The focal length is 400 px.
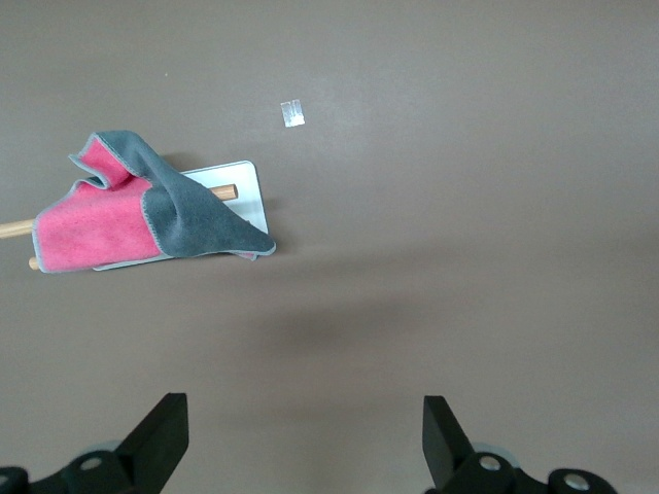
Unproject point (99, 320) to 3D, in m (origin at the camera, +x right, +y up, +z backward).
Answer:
(-0.321, -0.095, -0.545)

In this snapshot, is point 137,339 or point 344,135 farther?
point 137,339

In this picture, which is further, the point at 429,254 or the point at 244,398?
the point at 244,398

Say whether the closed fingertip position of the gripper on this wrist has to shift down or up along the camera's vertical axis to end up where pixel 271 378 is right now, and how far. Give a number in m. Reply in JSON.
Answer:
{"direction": "down", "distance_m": 0.117}

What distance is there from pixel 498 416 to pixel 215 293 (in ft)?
1.45

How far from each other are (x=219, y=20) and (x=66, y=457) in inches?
25.40

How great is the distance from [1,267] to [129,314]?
0.18 meters

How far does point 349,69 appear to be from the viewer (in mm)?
489

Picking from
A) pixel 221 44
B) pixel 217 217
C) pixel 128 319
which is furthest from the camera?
pixel 128 319

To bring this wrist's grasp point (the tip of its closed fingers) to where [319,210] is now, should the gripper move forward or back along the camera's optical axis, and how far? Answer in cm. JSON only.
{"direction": "forward", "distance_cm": 35.6}

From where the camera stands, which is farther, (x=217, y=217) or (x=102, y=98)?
(x=102, y=98)

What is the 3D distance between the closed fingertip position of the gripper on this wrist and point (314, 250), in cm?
37.1

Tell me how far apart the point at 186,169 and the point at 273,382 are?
31.3cm

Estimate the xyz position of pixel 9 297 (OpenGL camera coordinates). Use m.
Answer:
(-0.439, -0.063, -0.538)

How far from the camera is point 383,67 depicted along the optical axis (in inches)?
19.23

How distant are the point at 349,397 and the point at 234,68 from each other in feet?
1.52

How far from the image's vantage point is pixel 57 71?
48.7 cm

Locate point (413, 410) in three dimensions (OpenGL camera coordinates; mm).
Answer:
(116, -229, -573)

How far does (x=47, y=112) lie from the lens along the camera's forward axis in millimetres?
496

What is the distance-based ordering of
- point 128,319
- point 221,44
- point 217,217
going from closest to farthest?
point 217,217, point 221,44, point 128,319

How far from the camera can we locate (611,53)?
0.49 meters

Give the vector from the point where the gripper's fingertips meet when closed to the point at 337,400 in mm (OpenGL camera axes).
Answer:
(17, -152, -405)

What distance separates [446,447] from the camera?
0.383ft

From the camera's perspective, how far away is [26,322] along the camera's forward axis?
0.54m

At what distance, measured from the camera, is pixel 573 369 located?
1.847ft

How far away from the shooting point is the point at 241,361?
1.828ft

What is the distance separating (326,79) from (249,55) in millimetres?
99
